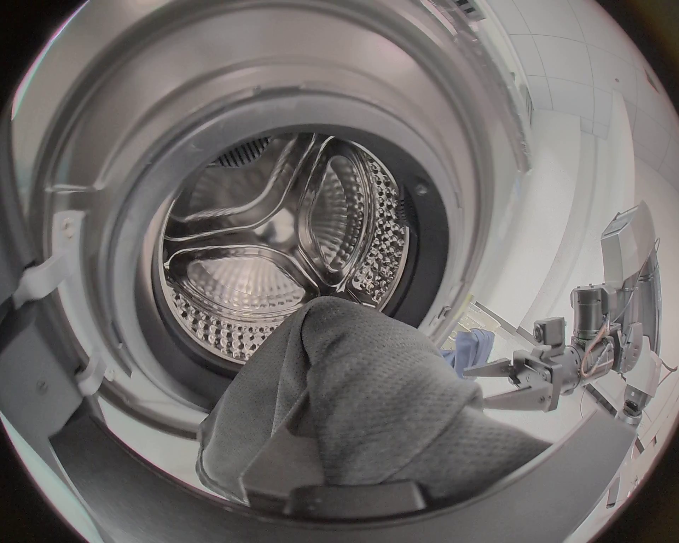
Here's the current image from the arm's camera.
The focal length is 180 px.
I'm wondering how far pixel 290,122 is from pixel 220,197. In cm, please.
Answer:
31.4 cm
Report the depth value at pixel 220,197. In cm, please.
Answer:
30.2 cm
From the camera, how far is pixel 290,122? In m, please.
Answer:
0.073 m
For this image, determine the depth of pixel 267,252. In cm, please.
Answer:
38.8 cm
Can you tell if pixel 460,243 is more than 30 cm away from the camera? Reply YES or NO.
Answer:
NO
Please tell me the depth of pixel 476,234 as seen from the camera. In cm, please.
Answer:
21.6 cm
